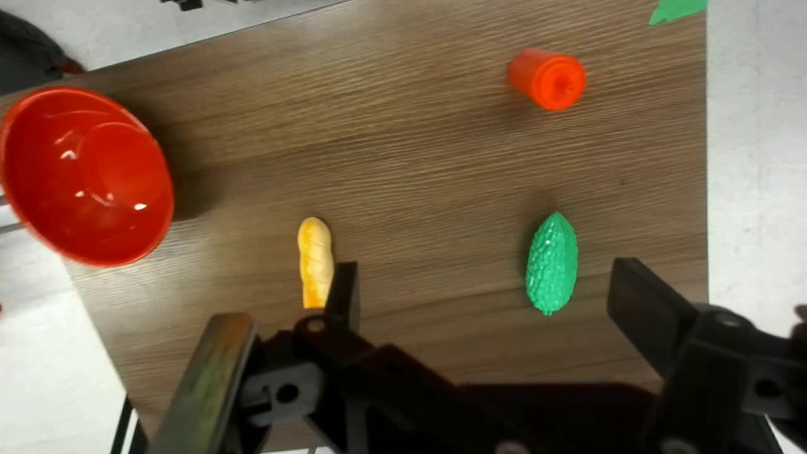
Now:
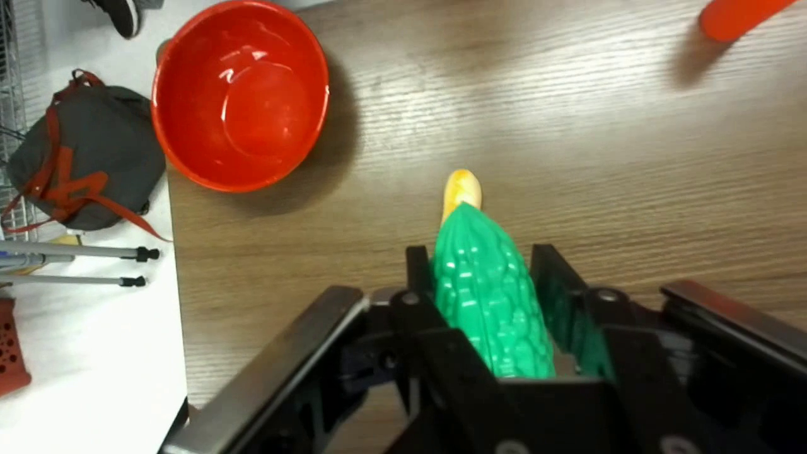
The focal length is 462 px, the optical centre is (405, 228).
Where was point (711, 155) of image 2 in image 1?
[515, 191]
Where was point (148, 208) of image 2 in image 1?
hidden
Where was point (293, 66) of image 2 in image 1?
[130, 133]
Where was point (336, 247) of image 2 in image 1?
[219, 283]
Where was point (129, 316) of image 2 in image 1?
hidden
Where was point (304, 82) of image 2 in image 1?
[146, 148]
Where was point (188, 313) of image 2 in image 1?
[110, 341]
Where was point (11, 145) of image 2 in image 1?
out of view
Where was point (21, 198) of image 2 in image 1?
out of view
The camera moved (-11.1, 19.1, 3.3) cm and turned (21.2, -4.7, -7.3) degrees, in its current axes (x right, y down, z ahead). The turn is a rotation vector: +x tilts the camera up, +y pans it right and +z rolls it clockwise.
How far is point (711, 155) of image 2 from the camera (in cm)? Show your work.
Same point in image 1: (515, 191)
Lens distortion: small
Corrected for the turn = (515, 191) rotated by (-21.2, 4.7, 7.3) degrees = (555, 385)
Disparity in y = 385 − 155 = 230 px
Pixels from centre = 385 − 228 = 157 px
Depth = (focal length × move down − pixels from centre × move ahead) / disparity = (462 × 19.1 − 157 × 3.3) / 230 = (8824.2 − 518.1) / 230 = 8306.1 / 230 = 36.1 cm
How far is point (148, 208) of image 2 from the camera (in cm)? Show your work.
Same point in image 1: hidden, so can't triangulate
Estimated depth ≈ 119.7 cm
